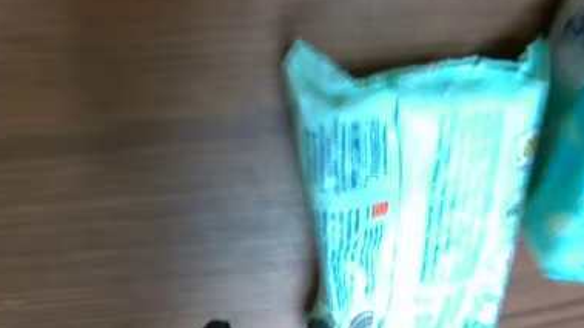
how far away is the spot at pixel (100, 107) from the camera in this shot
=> Close to 6.3 inches.
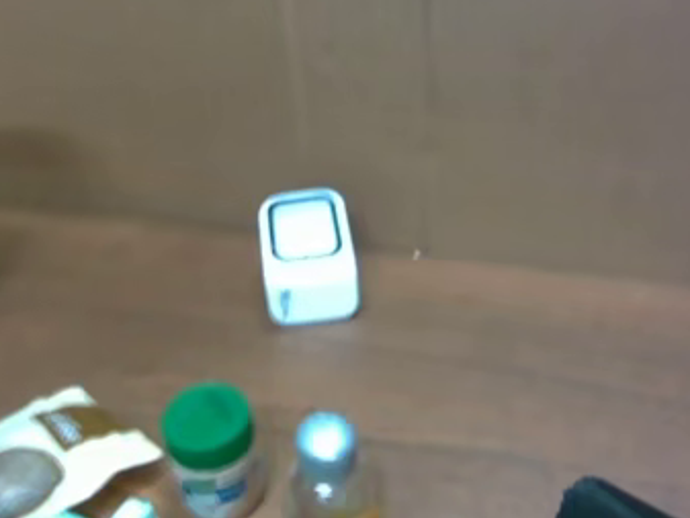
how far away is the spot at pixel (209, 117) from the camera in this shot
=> Close to 30.4 inches.
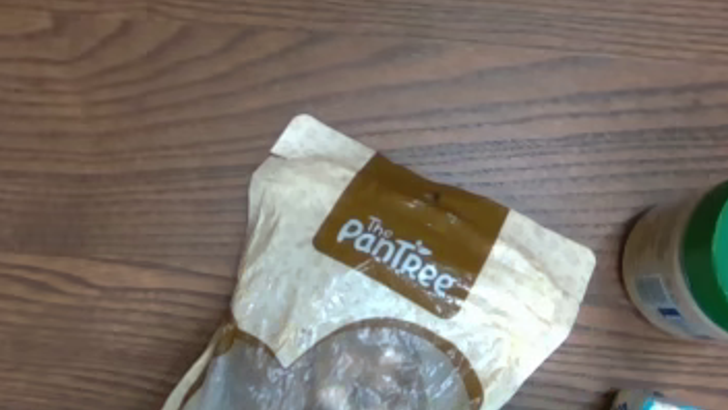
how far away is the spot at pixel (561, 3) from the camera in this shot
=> Close to 13.7 inches.
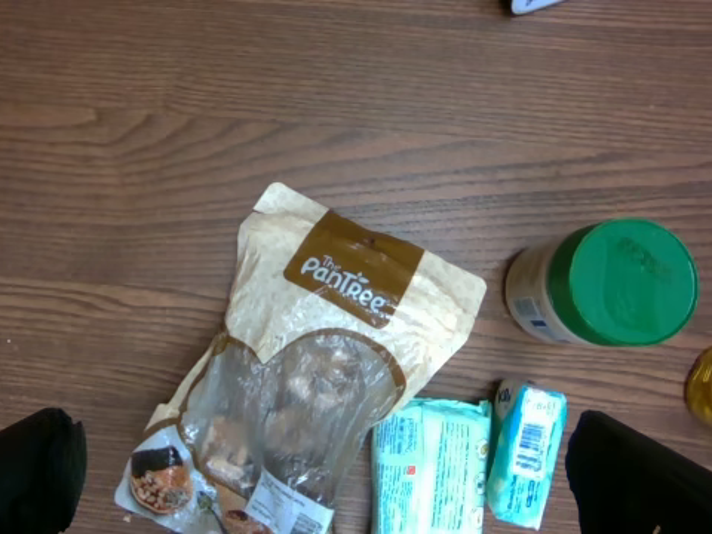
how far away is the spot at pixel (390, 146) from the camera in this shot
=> Close to 13.4 inches.
